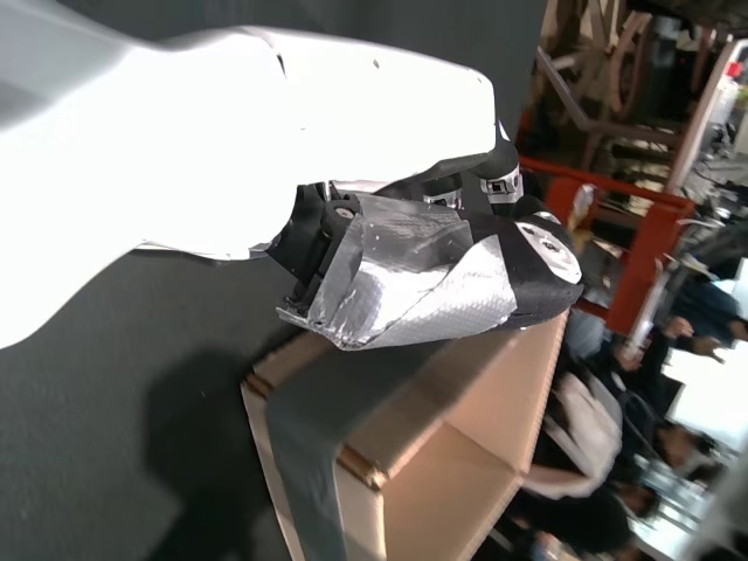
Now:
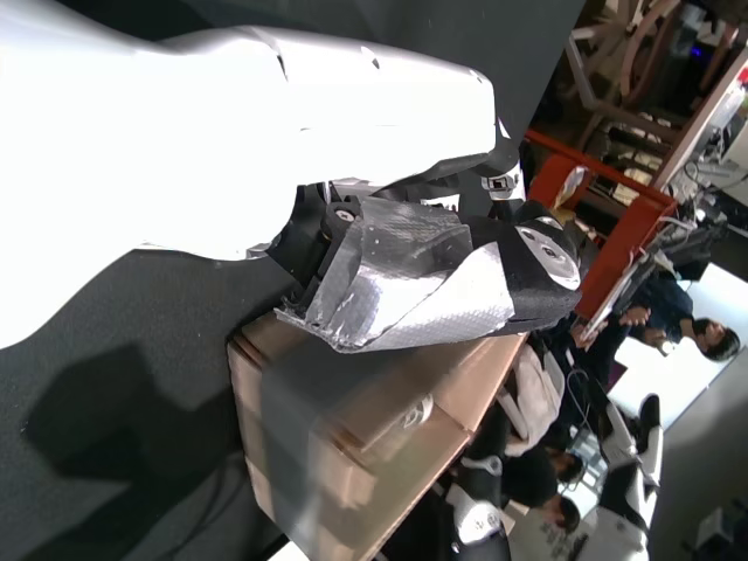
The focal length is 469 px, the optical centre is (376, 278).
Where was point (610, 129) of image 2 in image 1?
[612, 146]
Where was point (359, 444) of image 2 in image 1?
[375, 466]
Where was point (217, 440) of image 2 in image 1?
[243, 496]
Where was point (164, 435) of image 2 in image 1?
[182, 494]
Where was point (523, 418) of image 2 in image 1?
[581, 453]
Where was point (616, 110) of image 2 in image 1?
[612, 126]
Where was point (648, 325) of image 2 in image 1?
[695, 334]
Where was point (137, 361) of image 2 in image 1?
[140, 411]
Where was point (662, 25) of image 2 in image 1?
[639, 40]
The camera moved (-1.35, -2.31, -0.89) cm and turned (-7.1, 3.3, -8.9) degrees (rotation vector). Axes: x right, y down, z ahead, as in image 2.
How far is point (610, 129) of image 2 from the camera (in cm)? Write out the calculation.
In image 1: (612, 146)
Lens distortion: small
With the camera's turn undone = (612, 146) rotated by (7.1, -3.3, 8.9) degrees = (609, 123)
Disparity in y = 123 − 129 = -6 px, too small to triangulate
Estimated depth ≈ 325.1 cm
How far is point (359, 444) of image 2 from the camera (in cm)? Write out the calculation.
In image 1: (375, 466)
Lens distortion: small
With the camera's turn undone = (375, 466) rotated by (7.1, -3.3, 8.9) degrees = (325, 398)
Disparity in y = 398 − 444 = -46 px
Pixels from centre = 398 − 278 = 120 px
Depth = (focal length × move down − pixels from centre × move ahead) ÷ disparity = (469 × (-2.31) − 120 × (-0.89)) ÷ (-46) = (-1083.39 − (-106.8)) ÷ (-46) = -976.59 ÷ (-46) = 21.2 cm
